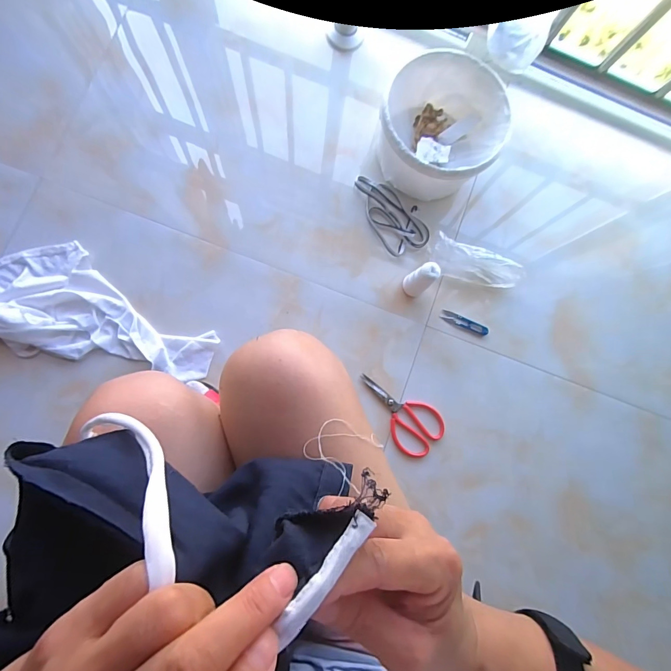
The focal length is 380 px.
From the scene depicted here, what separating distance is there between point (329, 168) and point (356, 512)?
3.996 feet

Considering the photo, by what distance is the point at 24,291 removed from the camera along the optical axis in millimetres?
686

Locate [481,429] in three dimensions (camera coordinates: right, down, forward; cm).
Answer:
(28.9, 18.5, 75.4)

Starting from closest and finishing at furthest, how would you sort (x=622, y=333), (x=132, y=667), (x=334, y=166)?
(x=132, y=667) < (x=622, y=333) < (x=334, y=166)

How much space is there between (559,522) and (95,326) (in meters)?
0.946

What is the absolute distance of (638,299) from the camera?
0.796 metres

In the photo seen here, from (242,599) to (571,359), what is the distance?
0.815 metres

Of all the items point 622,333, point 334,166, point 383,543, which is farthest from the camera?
point 334,166

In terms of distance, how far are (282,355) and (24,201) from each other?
0.719m

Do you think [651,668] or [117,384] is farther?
[651,668]

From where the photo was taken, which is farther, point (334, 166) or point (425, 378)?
point (334, 166)

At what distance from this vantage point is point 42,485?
196 mm

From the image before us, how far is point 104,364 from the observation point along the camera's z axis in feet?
2.298

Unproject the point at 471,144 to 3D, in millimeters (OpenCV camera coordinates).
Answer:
(267, -375, 751)

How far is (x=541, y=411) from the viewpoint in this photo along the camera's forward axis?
0.758 meters

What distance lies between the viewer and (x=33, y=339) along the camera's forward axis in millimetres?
669

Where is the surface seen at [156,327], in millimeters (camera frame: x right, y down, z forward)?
(-332, -15, 708)

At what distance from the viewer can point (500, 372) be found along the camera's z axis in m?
0.764

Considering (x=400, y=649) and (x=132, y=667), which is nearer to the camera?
(x=132, y=667)

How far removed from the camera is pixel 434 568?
0.181 metres

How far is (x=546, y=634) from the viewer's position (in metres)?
0.238

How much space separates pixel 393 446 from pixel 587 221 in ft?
2.666

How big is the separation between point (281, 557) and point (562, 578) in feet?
2.615
